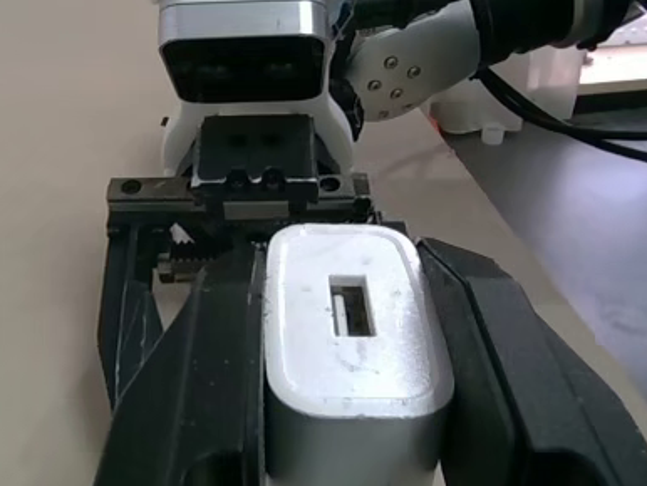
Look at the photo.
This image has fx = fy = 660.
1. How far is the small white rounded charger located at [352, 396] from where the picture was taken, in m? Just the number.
0.077
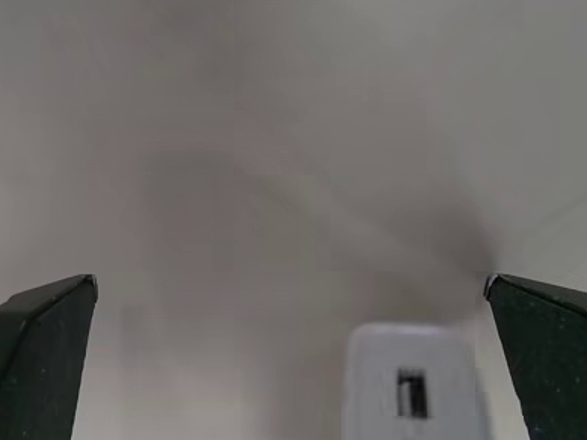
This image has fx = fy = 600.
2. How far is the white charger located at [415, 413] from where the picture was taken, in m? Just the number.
0.094
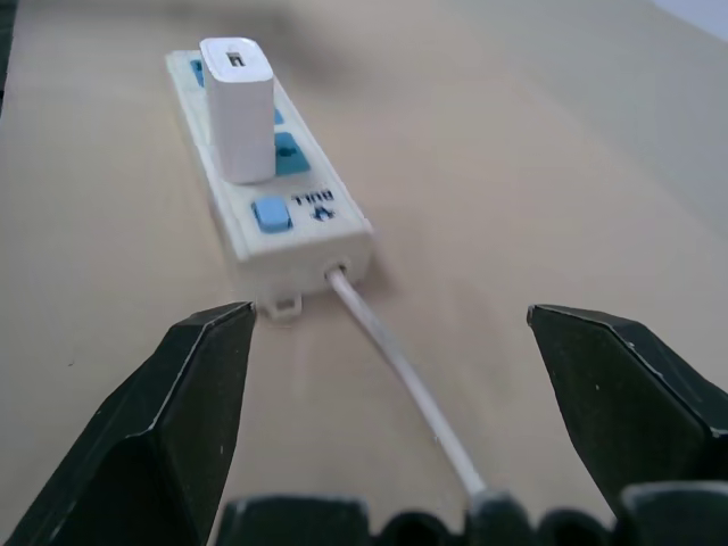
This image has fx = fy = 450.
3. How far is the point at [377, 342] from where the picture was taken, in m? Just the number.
0.199
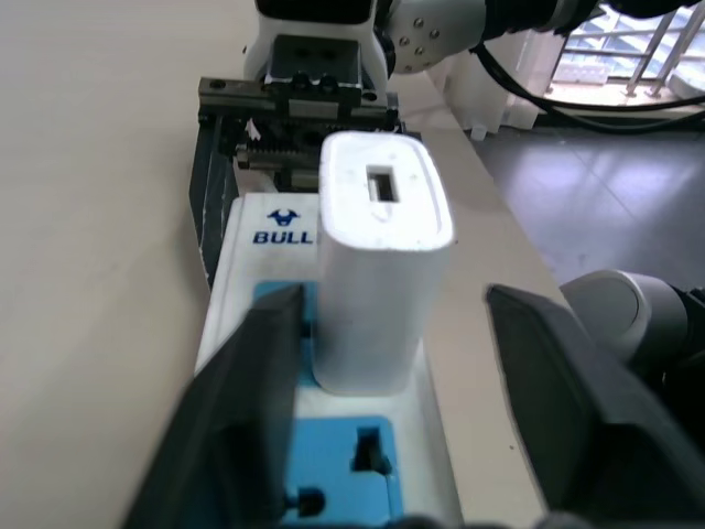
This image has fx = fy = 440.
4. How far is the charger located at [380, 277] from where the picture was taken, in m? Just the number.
0.082
